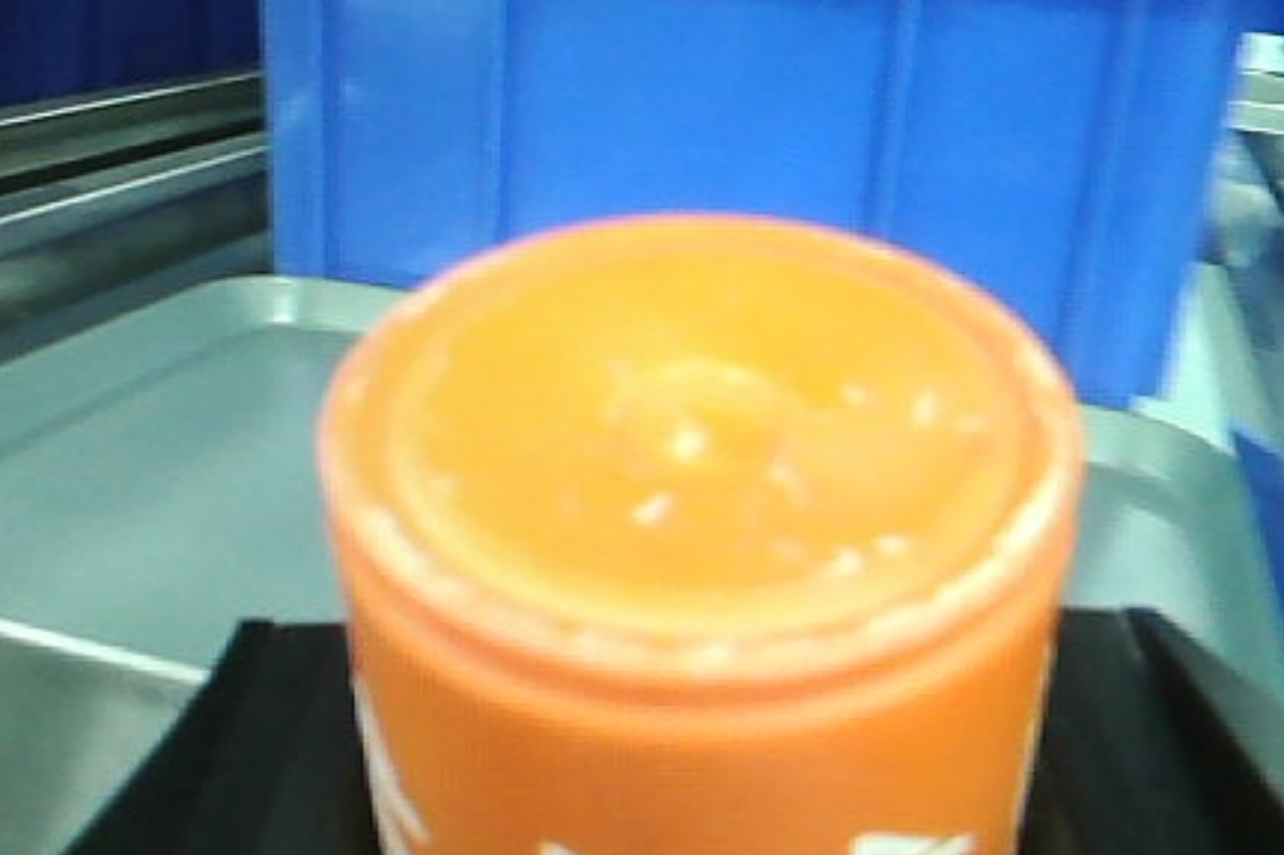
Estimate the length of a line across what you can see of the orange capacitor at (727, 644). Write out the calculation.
Actual size: about 4.0 cm
Endpoints: (350, 644), (1053, 644)
Size in the image = 1053 - 350 = 703 px
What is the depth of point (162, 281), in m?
0.604
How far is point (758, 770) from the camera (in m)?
0.074
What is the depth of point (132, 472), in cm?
40.9
